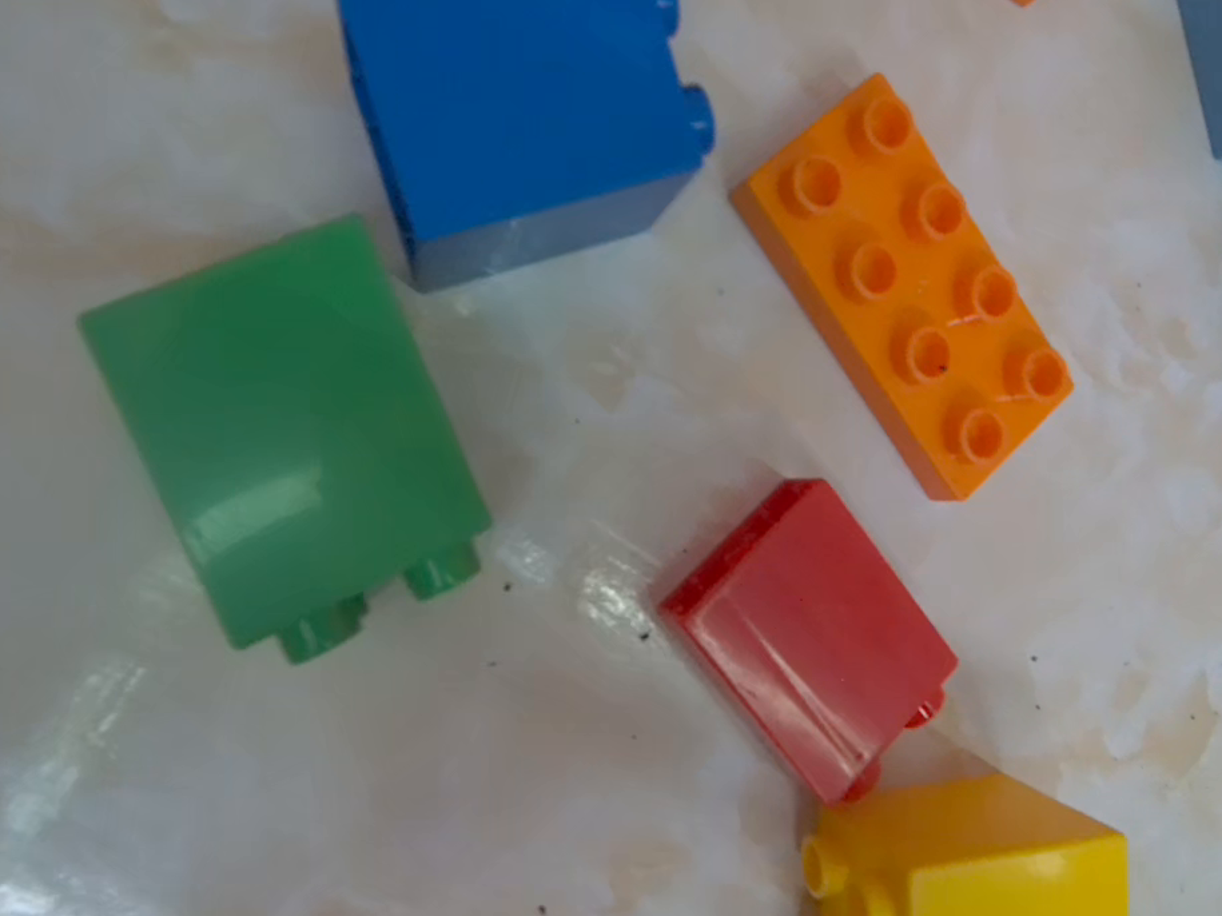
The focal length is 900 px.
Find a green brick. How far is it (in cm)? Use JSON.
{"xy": [261, 363], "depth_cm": 10.2}
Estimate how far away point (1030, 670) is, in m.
0.17
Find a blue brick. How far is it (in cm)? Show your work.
Location: (537, 124)
Edge pixels: (368, 131), (669, 47)
Span in the image = √((669 − 368)² + (131 − 47)²) = 313 px
Actual span ≈ 3.9 cm
Distance from the camera = focal length × actual span / span in the image = 900 × 3.9 / 313 = 11.2 cm
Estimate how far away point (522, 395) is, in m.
0.14
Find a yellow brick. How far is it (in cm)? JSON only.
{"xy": [955, 869], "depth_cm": 13.3}
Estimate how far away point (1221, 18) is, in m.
0.18
